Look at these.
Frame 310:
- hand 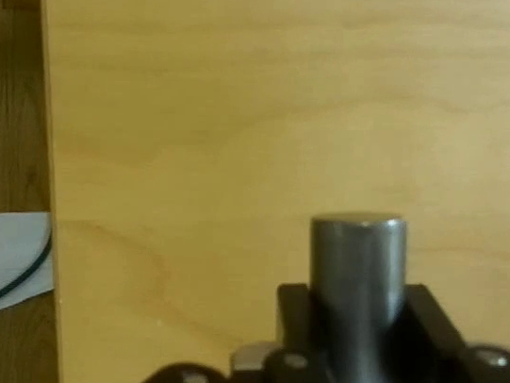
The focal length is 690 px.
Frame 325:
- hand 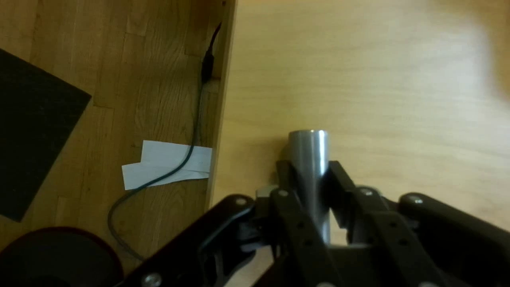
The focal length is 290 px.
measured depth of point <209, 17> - 87.7 centimeters.
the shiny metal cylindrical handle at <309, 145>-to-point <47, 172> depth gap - 65.1 centimeters.
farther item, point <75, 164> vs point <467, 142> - Point <75, 164>.
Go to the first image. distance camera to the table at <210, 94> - 22.6 centimeters.
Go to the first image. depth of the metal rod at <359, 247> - 15.3 centimeters.
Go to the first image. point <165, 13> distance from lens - 22.4 centimeters.
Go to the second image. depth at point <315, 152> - 14.9 centimeters.
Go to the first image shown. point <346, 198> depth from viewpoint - 23.5 centimeters.
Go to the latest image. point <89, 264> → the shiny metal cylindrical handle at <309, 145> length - 86.0 centimeters.
